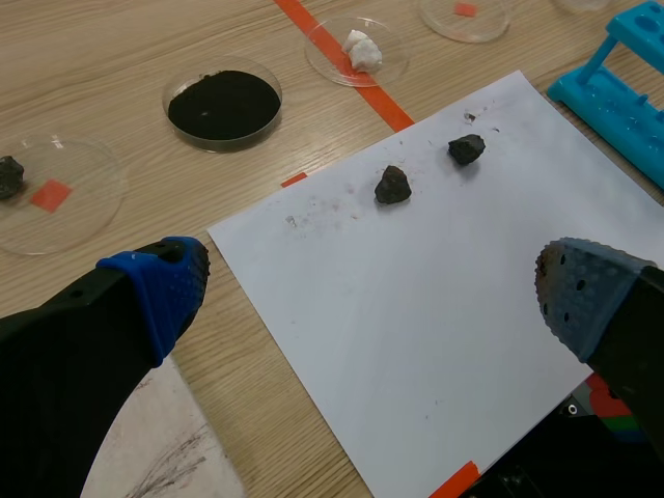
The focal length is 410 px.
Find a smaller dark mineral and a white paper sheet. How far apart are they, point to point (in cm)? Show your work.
Smaller dark mineral: at (392, 189), depth ≈ 27.4 cm
White paper sheet: at (399, 310), depth ≈ 25.1 cm
Difference across the image ≈ 7.8 cm
Depth difference = 27.4 − 25.1 = 2.3 cm
Distance = √(difference across the image² + depth difference²) = √(7.8² + 2.3²) = 8.1 cm
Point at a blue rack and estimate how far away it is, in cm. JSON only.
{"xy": [620, 114], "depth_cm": 32.9}
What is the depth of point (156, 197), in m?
0.273
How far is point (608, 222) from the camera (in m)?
0.295
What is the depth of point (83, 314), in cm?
7.0
